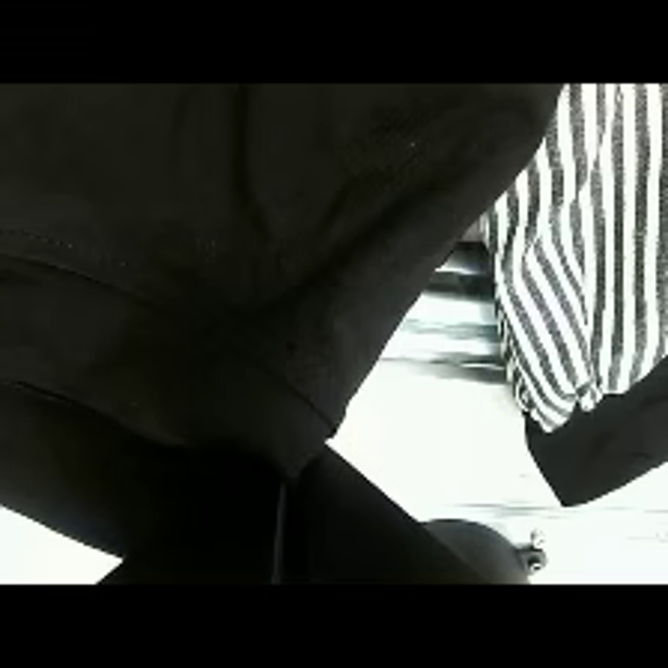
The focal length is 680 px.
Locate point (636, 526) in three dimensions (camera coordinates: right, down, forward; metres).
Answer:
(0.203, 0.092, 0.404)

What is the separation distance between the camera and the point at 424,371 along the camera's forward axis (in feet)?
1.174

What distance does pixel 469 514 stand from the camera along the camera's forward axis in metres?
0.398

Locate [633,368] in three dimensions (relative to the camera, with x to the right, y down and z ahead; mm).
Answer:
(151, 0, 302)

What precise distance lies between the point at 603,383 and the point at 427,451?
0.101 metres

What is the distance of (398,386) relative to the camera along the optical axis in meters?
0.361

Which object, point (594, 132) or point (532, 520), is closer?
point (594, 132)

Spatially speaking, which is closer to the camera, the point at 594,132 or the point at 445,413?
the point at 594,132

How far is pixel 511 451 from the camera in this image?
1.250ft

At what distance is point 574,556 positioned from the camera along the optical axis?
411 mm

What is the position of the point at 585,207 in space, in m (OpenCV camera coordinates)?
(0.119, -0.065, 0.276)

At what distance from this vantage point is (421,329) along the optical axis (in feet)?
1.140

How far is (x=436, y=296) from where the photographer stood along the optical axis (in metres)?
0.340

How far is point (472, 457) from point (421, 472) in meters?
0.029

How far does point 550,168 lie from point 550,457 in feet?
0.500

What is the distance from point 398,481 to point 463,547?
51 mm

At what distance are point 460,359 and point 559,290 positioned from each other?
0.075m

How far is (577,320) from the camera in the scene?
0.964 feet

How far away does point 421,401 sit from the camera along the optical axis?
0.365m

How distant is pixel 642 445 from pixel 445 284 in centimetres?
12.8
